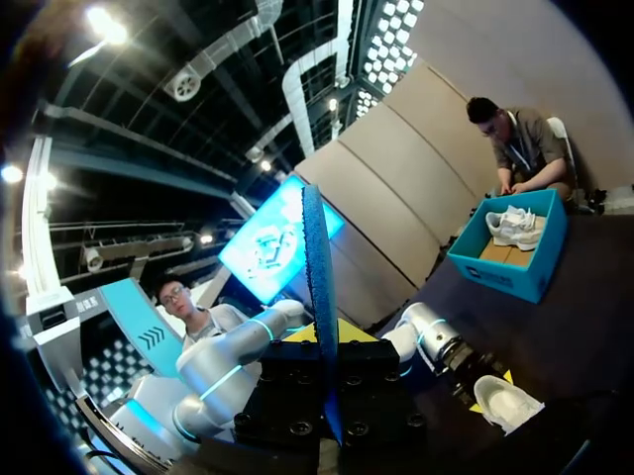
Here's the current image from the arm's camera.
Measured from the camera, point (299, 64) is 3.43 m away.
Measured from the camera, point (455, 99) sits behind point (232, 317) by 0.72 m.
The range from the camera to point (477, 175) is 2.05 m.
